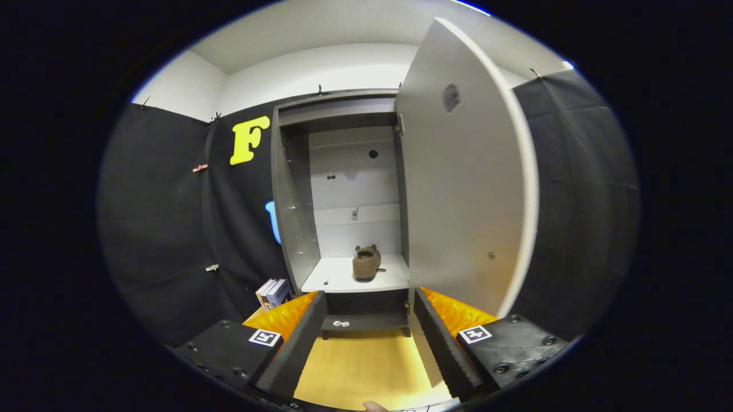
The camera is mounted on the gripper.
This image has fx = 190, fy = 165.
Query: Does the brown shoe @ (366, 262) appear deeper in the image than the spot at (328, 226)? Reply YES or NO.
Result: NO
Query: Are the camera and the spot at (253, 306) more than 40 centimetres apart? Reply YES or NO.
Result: YES
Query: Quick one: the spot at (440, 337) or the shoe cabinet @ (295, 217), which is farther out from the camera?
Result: shoe cabinet @ (295, 217)
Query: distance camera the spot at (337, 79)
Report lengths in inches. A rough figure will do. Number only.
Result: 34
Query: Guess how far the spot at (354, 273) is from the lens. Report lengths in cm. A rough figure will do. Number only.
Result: 58
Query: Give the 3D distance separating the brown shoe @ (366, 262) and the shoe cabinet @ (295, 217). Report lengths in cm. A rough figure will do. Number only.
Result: 28
